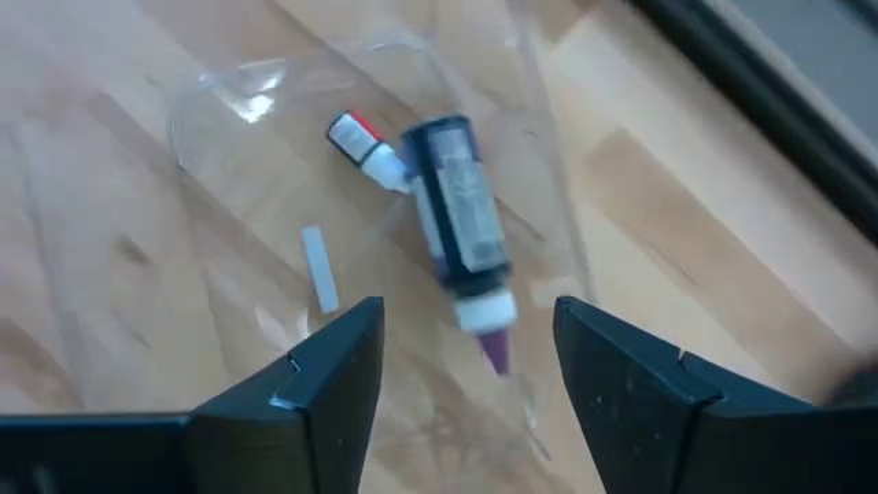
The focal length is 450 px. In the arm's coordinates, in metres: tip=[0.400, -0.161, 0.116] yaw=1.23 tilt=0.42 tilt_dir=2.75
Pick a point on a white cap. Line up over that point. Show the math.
White cap: pixel (486, 313)
Where the gripper would land: (457, 300)
Gap right in the picture ≈ 0.013 m
Gap up in the picture ≈ -0.006 m
Picture right, in the arm's axes = (cos(yaw), sin(yaw)) = (cos(1.23), sin(1.23)) = (0.334, 0.942)
Picture up, in the arm's axes = (-sin(yaw), cos(yaw)) = (-0.942, 0.334)
Move = gap right * picture right + gap up * picture up = 0.013 * (0.334, 0.942) + (-0.006) * (-0.942, 0.334) = (0.010, 0.010) m
Target = tip + move = (0.400, -0.161) + (0.010, 0.010) = (0.410, -0.151) m
Distance to move = sqrt(0.010^2 + 0.010^2) = 0.014 m
Lined up already (within 0.02 m)? 0.014 < 0.02, so yes
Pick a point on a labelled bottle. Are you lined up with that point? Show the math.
Labelled bottle: pixel (449, 184)
Where the gripper would land: (457, 300)
Gap right in the picture ≈ -0.004 m
Gap up in the picture ≈ 0.050 m
Picture right, in the arm's axes = (cos(yaw), sin(yaw)) = (cos(1.23), sin(1.23)) = (0.334, 0.942)
Picture up, in the arm's axes = (-sin(yaw), cos(yaw)) = (-0.942, 0.334)
Move = gap right * picture right + gap up * picture up = -0.004 * (0.334, 0.942) + 0.050 * (-0.942, 0.334) = (-0.048, 0.013) m
Target = tip + move = (0.400, -0.161) + (-0.048, 0.013) = (0.352, -0.148) m
Distance to move = sqrt((-0.048)^2 + 0.013^2) = 0.050 m
Lined up (within 0.02 m)? 0.050 >= 0.02, so no
